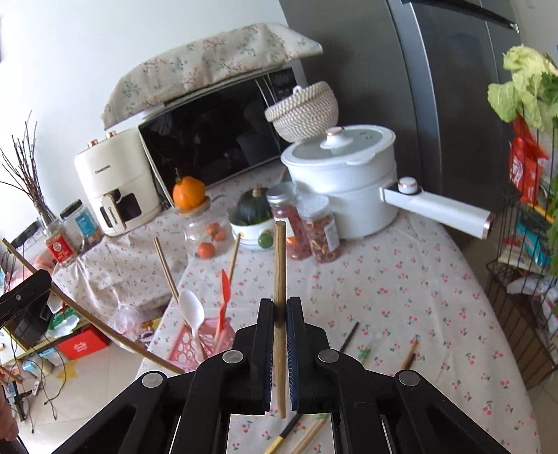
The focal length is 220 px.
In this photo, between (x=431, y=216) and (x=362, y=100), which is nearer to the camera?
(x=431, y=216)

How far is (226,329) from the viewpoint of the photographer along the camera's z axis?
30.4cm

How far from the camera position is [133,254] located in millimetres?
719

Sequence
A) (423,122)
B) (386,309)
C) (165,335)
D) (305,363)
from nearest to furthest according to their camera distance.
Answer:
(305,363) → (386,309) → (165,335) → (423,122)

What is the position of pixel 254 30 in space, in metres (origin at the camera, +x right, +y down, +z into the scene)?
(-0.069, -0.546, 0.528)

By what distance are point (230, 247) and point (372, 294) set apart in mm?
375

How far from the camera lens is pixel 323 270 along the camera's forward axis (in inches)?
19.05

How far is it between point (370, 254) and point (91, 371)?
1.17m

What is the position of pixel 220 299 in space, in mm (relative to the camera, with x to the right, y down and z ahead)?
(-120, 128, 498)

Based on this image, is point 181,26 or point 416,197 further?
point 181,26

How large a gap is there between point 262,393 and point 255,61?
0.71 metres

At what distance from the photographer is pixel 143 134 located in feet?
1.87

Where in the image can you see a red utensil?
(225,297)

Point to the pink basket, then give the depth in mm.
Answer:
[195,344], 316 mm

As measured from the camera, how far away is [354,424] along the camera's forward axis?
1.91 inches

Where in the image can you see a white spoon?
(191, 309)

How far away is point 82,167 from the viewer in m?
0.59

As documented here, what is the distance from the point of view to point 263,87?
2.034ft

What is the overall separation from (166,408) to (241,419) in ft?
0.97

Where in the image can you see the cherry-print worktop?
(401, 279)

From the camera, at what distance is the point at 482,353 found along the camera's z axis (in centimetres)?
23.4
